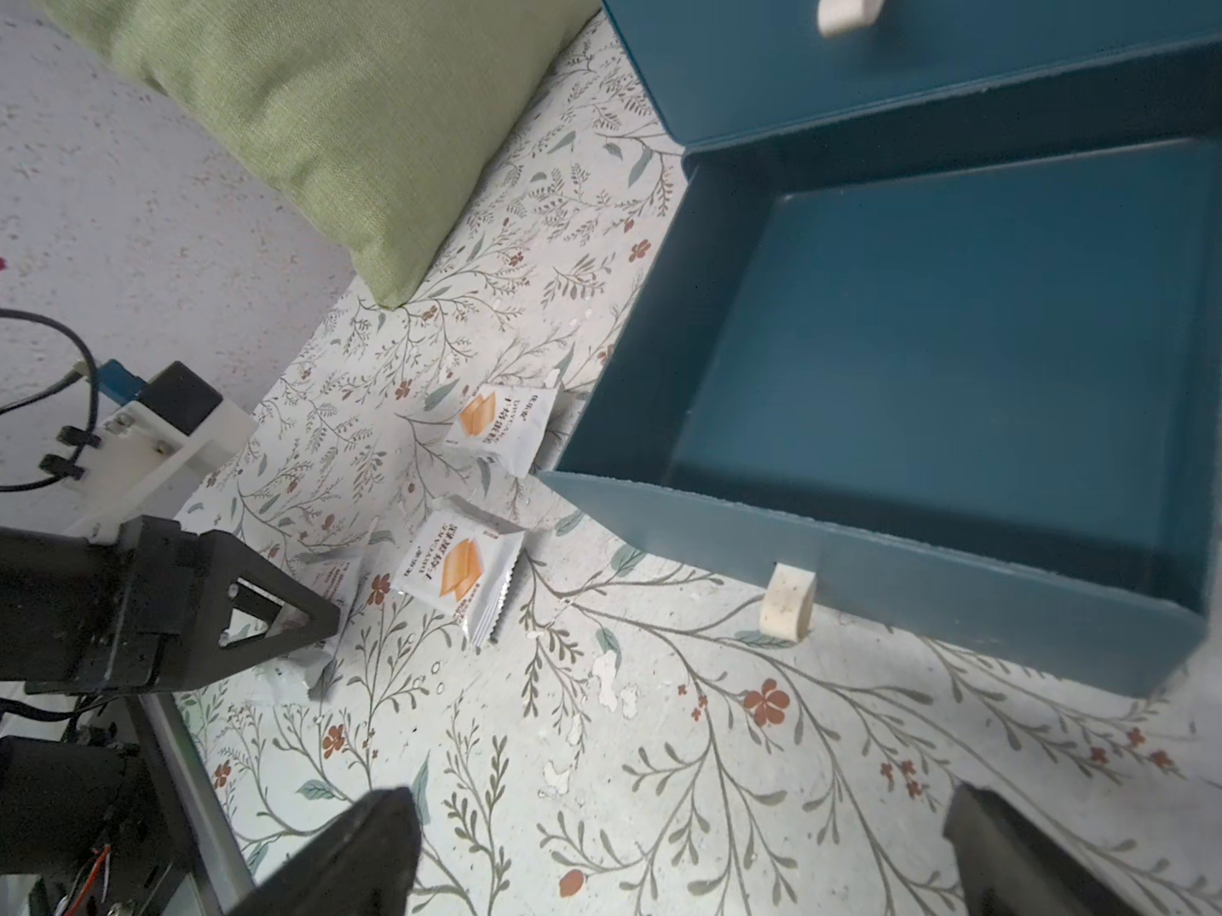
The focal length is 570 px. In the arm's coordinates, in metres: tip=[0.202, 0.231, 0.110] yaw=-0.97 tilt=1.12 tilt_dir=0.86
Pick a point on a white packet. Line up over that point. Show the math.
White packet: at (463, 558)
Where the gripper would land: (847, 866)
Error right in the picture ≈ -0.169 m
Error up in the picture ≈ 0.128 m
Picture right, in the arm's axes = (cos(yaw), sin(yaw)) = (cos(-0.97), sin(-0.97)) = (0.565, -0.825)
Picture up, in the arm's axes = (-sin(yaw), cos(yaw)) = (0.825, 0.565)
Move = error right · picture right + error up · picture up = -0.169 · (0.565, -0.825) + 0.128 · (0.825, 0.565) = (0.010, 0.212) m
Goal = tip + move = (0.202, 0.231) + (0.010, 0.212) = (0.212, 0.443) m
Distance to move = √(0.010² + 0.212²) = 0.212 m
Lined up already (within 0.02 m)? 0.212 ≥ 0.02, so no
